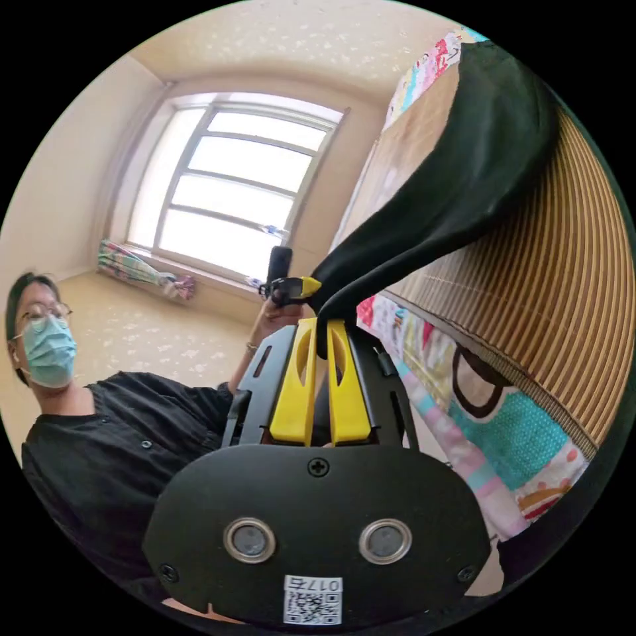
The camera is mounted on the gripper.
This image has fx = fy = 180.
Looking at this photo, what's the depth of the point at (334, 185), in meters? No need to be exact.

Estimated at 1.4 meters.

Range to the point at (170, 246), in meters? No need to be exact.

1.7 meters or so.

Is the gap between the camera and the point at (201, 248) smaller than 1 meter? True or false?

false

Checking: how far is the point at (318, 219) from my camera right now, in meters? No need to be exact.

It's roughly 1.6 meters from the lens.

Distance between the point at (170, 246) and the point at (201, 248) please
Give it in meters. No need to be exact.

The distance is about 0.5 meters.

